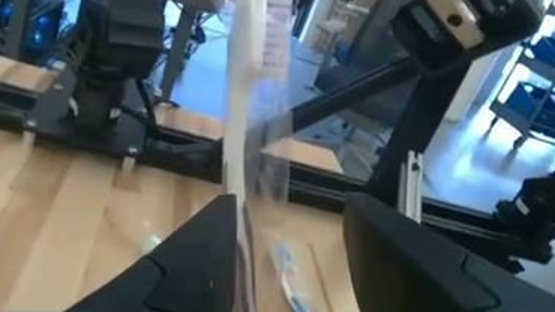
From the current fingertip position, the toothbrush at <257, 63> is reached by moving 0.9 centimetres to the left, 2.5 centimetres up and 3.5 centimetres forward.
